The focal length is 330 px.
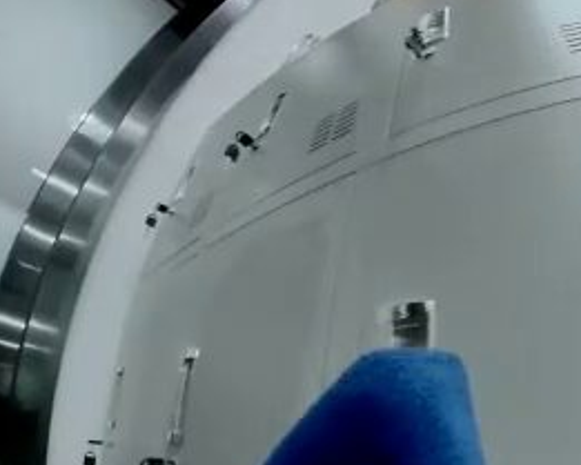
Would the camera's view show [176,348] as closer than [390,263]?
No

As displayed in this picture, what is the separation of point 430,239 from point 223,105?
92.9cm

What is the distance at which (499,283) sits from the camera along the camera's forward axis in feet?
0.53

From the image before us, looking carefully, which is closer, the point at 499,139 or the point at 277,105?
the point at 499,139

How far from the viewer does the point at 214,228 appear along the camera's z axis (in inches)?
20.73

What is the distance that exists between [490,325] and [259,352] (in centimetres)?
20.6

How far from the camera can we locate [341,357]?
22.2cm

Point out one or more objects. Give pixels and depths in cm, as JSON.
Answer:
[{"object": "blue cloth", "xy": [399, 443], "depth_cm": 7.9}]

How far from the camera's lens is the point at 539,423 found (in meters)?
0.10

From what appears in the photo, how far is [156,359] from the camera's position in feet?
1.58

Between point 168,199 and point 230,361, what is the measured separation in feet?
2.06

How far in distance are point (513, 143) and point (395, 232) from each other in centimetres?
10.8

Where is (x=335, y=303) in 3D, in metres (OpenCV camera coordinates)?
(0.031, 0.052, 0.254)

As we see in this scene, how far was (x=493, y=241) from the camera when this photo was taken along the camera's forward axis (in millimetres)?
179

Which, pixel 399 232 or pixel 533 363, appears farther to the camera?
pixel 399 232

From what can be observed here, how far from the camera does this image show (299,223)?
0.35m

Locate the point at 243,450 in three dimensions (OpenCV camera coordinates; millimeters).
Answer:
(-52, 171, 254)

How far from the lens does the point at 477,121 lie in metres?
0.25
